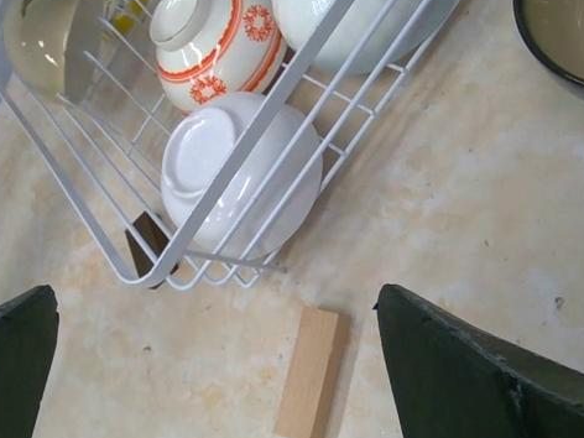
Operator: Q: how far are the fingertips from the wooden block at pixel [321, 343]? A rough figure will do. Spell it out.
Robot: one hundred seventy-two millimetres
